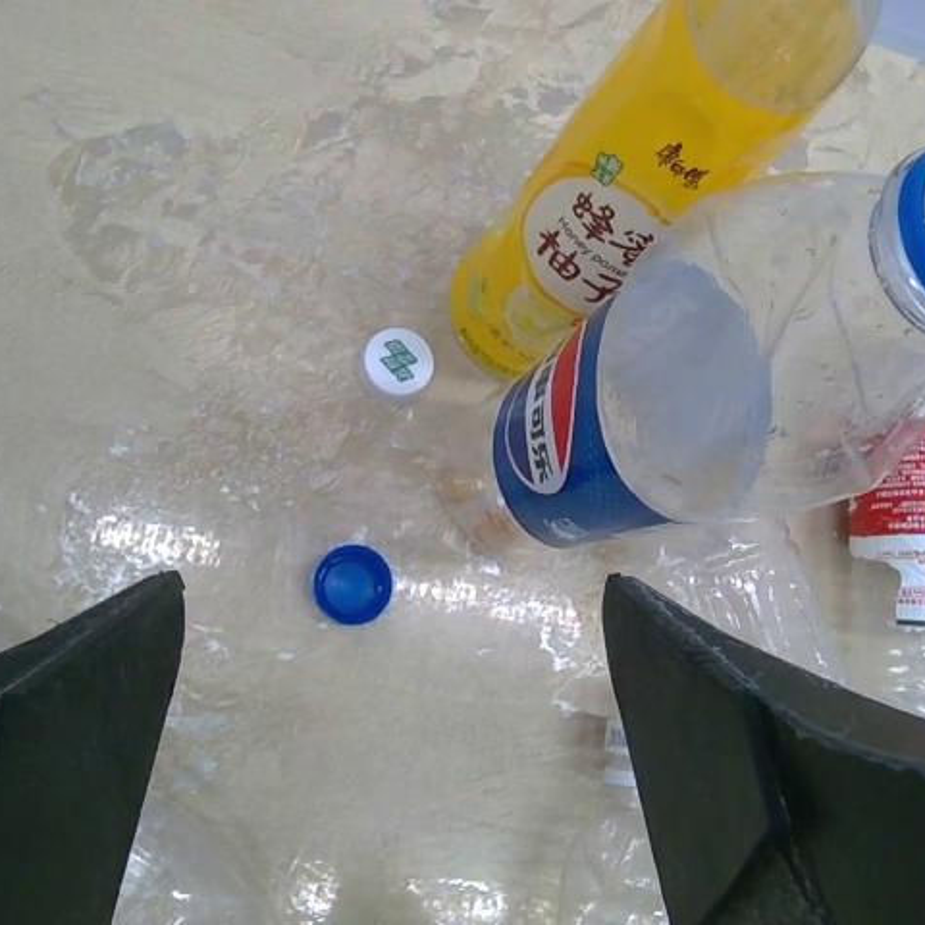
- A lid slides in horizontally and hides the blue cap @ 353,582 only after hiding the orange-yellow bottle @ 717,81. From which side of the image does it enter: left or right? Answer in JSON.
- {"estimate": "right"}
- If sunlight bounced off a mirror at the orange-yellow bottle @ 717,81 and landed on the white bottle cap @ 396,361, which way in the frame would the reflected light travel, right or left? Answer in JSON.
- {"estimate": "left"}
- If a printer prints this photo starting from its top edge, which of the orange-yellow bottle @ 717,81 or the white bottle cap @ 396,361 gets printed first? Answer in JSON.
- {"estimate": "the orange-yellow bottle"}
